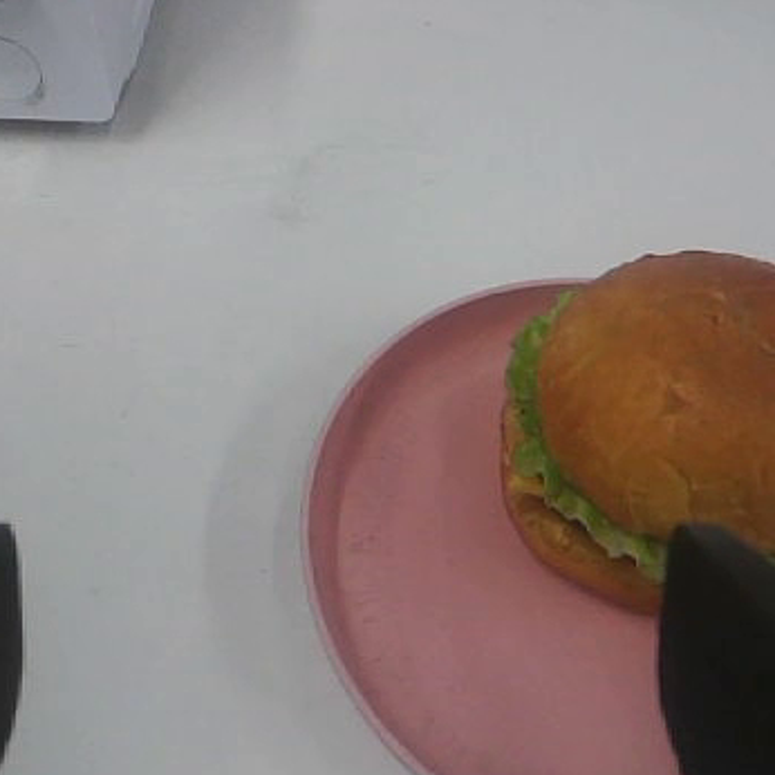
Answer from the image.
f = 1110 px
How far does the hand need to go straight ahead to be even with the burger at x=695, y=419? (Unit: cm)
18 centimetres.
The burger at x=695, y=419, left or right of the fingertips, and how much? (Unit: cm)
Right 10 centimetres.
